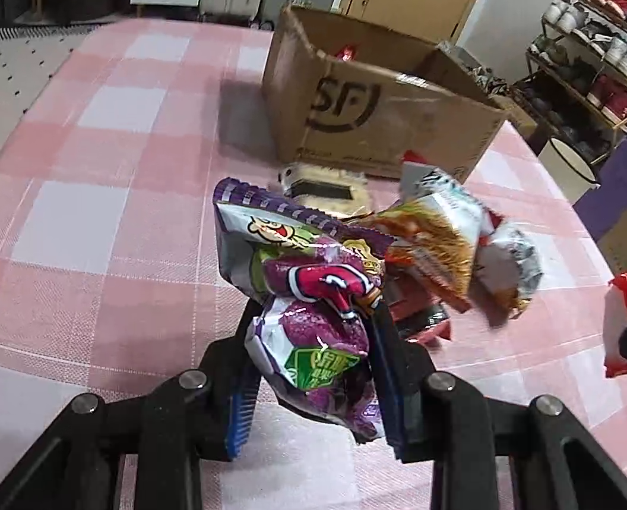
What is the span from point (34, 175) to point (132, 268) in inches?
5.17

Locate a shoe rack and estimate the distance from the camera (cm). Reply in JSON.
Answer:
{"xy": [607, 52], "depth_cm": 100.5}

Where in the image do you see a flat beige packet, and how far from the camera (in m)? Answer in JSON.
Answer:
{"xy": [325, 192], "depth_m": 0.284}

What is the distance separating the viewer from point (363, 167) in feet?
1.093

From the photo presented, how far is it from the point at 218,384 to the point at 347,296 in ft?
0.142

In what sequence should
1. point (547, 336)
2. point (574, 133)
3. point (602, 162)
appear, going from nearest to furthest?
point (547, 336) → point (602, 162) → point (574, 133)

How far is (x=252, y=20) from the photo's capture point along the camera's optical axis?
1520 mm

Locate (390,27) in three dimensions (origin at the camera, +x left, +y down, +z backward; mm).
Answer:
(-539, -1560, -2148)

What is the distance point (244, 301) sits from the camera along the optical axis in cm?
22.5

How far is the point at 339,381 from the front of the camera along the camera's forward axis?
100mm

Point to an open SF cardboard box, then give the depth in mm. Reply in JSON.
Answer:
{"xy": [376, 112], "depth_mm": 280}

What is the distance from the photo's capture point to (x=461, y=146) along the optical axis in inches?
12.76

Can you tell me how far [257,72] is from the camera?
1.327ft

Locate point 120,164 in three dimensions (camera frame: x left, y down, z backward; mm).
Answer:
(156, -69, -261)

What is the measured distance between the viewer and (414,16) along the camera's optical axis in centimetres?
210.2

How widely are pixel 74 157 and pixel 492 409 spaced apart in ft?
1.052

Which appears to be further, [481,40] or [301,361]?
[481,40]

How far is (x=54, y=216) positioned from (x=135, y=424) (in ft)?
0.713

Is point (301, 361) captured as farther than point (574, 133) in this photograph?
No

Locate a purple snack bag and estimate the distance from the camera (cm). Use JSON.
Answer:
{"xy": [310, 296], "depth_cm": 10.2}

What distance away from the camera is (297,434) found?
0.605 ft

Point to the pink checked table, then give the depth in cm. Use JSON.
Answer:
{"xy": [91, 201], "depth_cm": 23.3}
